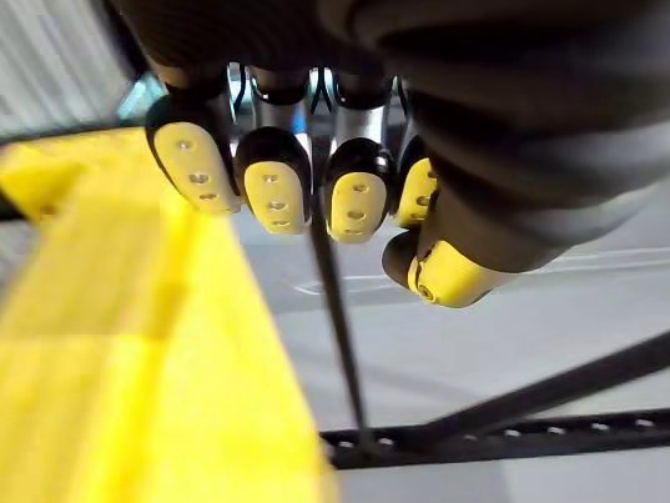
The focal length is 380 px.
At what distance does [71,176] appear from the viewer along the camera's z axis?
0.474 ft

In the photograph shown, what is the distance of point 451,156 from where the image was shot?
62mm

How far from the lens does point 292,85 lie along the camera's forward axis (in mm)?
101

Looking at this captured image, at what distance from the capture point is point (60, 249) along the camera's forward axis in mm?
117

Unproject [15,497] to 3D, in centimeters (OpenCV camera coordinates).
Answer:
(-6.1, 4.7, 7.7)

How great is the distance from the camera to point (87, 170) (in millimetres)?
140

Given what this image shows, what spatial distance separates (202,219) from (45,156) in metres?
0.07

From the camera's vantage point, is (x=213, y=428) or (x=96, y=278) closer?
(x=96, y=278)

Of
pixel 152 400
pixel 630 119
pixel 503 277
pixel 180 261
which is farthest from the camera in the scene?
pixel 180 261

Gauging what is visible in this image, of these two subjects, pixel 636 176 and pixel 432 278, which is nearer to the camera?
pixel 636 176

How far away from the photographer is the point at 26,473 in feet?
0.26

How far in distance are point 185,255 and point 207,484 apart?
0.249 feet

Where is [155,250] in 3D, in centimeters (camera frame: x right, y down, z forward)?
(-5.3, 0.0, 11.7)

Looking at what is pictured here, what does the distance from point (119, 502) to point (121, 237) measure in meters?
0.07

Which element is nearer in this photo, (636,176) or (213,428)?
(636,176)

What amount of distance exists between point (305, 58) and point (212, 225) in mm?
97

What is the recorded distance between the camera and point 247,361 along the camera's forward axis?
0.641 feet

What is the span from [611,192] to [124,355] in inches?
4.26

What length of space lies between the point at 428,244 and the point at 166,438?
0.09 metres

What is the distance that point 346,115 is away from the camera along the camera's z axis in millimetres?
106

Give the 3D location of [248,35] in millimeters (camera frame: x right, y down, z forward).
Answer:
(-15, -38, 67)

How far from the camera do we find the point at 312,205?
113 millimetres

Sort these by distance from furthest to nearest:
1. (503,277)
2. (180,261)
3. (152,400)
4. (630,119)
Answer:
(180,261)
(152,400)
(503,277)
(630,119)
